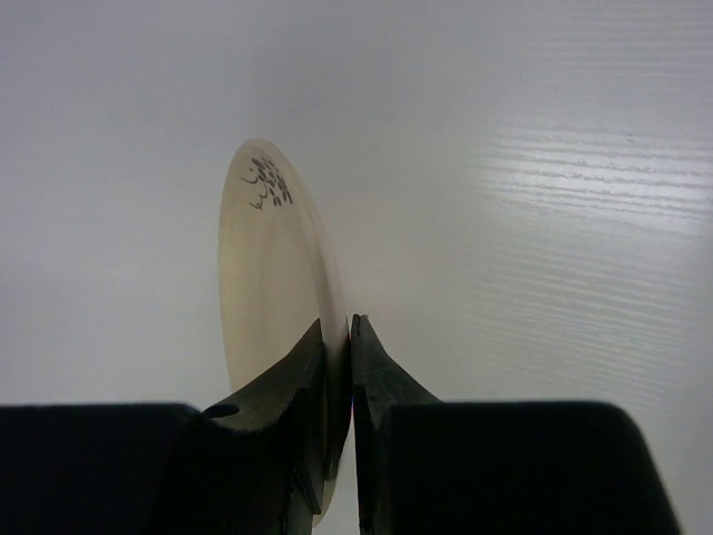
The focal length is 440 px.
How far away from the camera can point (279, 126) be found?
0.231 metres

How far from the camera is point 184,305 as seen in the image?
0.246 meters

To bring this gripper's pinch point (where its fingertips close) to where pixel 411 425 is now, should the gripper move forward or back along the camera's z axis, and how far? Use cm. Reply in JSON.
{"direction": "back", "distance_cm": 11.6}

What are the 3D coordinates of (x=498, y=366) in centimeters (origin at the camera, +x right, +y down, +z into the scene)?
(6.6, 4.5, 20.8)

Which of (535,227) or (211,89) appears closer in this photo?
(535,227)

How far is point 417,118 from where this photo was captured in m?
0.214

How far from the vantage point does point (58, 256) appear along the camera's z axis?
265 mm

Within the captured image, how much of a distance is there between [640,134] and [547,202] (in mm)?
48

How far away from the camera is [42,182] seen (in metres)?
0.266

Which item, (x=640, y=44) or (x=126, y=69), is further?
(x=126, y=69)

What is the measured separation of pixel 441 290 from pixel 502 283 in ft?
0.094

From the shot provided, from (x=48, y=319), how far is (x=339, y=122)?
21.4 cm

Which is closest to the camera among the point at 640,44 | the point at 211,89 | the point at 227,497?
the point at 227,497

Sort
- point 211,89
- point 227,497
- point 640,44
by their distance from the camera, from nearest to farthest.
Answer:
point 227,497 → point 640,44 → point 211,89

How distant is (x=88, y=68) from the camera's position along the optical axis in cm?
25.7

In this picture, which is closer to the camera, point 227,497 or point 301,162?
point 227,497

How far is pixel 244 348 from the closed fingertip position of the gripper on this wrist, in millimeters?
80

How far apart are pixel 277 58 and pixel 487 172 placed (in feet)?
0.407

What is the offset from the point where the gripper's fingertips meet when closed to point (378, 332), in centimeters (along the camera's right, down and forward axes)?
(1.5, 1.2, 7.1)

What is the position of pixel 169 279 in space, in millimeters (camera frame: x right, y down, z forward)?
(-106, 5, 247)

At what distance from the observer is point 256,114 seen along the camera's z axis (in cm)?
23.3

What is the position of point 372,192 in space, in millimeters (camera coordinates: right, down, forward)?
(7, -39, 220)

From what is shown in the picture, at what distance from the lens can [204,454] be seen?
3.3 cm

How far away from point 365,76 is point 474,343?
0.467ft

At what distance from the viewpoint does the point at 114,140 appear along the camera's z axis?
0.254m

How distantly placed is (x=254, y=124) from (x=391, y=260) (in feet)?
0.339

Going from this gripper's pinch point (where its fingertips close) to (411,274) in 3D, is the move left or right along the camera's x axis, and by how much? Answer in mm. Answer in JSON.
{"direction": "right", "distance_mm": 31}
